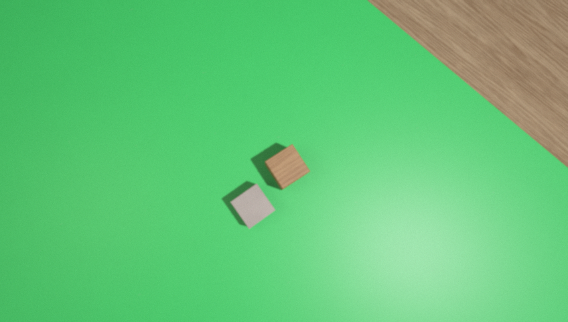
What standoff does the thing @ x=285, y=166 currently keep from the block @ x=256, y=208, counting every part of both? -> 2.5 centimetres
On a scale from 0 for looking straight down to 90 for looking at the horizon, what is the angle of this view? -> 7 degrees
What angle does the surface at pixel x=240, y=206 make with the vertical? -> 90 degrees
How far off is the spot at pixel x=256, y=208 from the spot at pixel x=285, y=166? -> 7.4 centimetres
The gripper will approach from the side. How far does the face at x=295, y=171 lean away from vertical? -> 90 degrees
